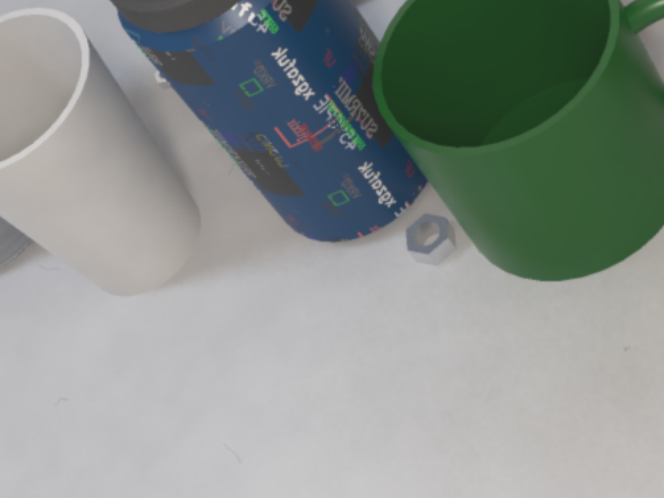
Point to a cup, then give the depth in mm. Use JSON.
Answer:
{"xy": [75, 168], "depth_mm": 732}

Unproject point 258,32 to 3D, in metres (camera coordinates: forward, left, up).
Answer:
(0.672, 0.024, 0.071)

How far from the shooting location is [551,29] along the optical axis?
0.734m

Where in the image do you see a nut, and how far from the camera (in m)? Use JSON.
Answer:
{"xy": [427, 230], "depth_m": 0.750}

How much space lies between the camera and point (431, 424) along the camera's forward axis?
0.709 meters

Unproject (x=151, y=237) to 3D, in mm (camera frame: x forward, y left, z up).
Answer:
(778, 68, 4)

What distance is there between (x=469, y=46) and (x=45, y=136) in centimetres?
15.3

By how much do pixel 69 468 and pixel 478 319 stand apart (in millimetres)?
167

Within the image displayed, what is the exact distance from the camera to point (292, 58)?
2.252ft

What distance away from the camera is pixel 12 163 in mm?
716

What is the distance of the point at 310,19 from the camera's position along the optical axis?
685mm

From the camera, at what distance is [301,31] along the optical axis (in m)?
0.684

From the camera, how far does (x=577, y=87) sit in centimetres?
75.5

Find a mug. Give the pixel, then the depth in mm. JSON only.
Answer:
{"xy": [523, 68], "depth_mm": 750}

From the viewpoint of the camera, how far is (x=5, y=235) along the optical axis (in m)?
0.828
